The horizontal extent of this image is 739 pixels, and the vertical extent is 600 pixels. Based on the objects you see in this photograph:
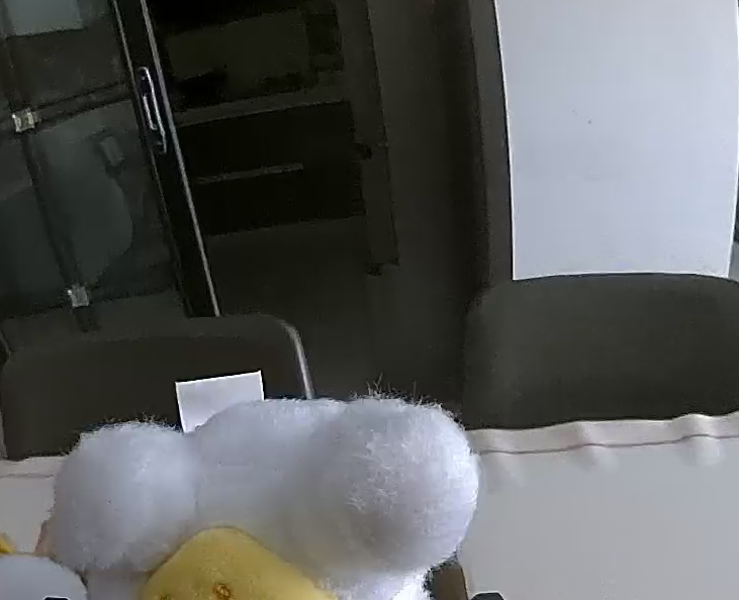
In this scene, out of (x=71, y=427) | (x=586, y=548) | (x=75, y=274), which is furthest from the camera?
(x=75, y=274)

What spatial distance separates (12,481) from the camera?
59.1 cm

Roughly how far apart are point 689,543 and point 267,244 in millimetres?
2920

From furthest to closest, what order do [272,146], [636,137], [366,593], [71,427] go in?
[272,146]
[636,137]
[71,427]
[366,593]

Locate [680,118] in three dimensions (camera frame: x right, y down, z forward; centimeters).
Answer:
(71.4, -44.5, 126.5)

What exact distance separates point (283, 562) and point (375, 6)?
1514mm

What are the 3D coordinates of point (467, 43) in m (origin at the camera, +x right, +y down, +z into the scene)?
(0.223, -0.559, 1.260)

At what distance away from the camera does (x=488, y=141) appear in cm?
130.0

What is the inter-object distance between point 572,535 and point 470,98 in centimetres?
107.9

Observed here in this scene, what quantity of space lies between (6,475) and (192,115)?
280.4 cm

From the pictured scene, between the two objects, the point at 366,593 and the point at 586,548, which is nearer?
the point at 366,593

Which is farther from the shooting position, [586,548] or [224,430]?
[586,548]

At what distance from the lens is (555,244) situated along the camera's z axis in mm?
1400

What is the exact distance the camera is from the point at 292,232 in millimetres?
3362

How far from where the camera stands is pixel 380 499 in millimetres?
72

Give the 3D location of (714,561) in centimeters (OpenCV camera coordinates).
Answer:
(29.5, 19.3, 42.7)

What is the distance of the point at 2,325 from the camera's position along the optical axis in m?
1.579

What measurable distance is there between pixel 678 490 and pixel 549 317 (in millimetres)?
227

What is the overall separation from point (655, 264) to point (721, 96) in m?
0.452

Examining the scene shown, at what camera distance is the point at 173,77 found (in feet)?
10.645

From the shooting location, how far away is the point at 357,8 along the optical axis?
1.401 m

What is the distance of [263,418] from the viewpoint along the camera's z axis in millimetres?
88

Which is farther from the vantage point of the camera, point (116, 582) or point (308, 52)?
point (308, 52)
